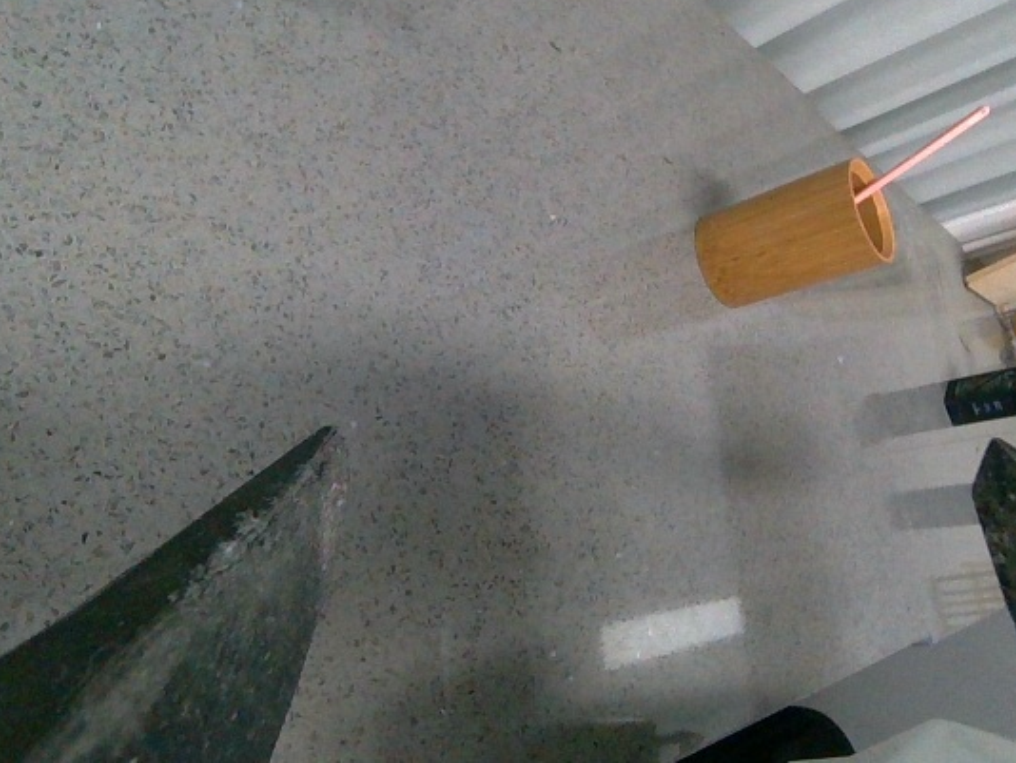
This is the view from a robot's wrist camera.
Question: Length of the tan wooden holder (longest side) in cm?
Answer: Around 14.2 centimeters.

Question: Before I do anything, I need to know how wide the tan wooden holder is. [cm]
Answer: Around 7.4 centimeters.

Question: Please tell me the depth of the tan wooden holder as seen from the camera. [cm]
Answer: Around 53.2 centimeters.

